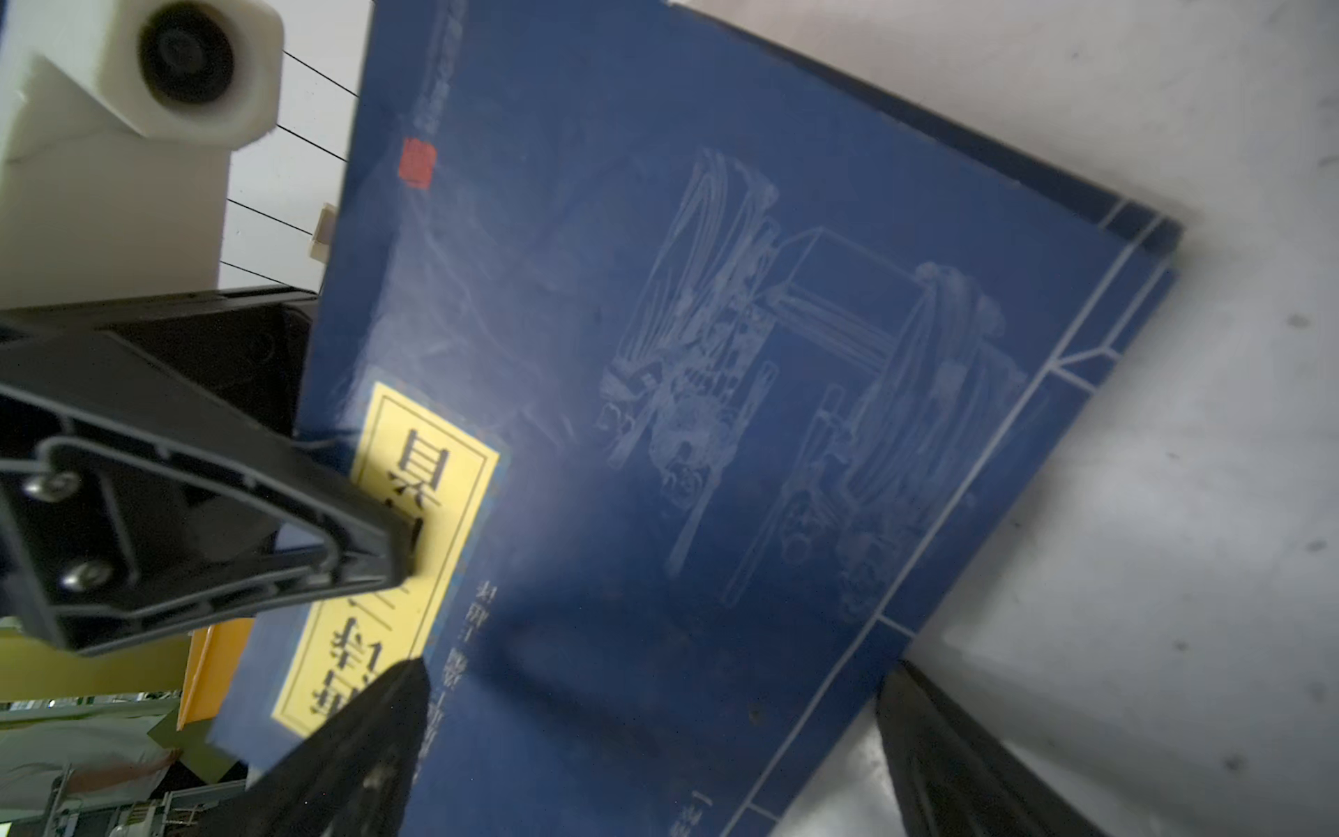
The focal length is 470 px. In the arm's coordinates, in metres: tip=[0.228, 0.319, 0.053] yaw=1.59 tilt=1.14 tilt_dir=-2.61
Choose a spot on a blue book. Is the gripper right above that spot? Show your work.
Blue book: at (750, 321)
Where the gripper would land: (672, 684)
Offset right in the picture ≈ 0.040 m
Offset up in the picture ≈ 0.055 m
Picture right, in the arm's axes = (cos(yaw), sin(yaw)) = (cos(1.59), sin(1.59)) = (-0.019, 1.000)
Picture up, in the arm's axes = (-sin(yaw), cos(yaw)) = (-1.000, -0.019)
Move = offset right * picture right + offset up * picture up = 0.040 * (-0.019, 1.000) + 0.055 * (-1.000, -0.019) = (-0.056, 0.039) m
Goal = tip + move = (0.228, 0.319) + (-0.056, 0.039) = (0.172, 0.358) m
Distance to move = sqrt((-0.056)^2 + 0.039^2) = 0.068 m
Lined up (within 0.02 m)? 0.068 >= 0.02, so no
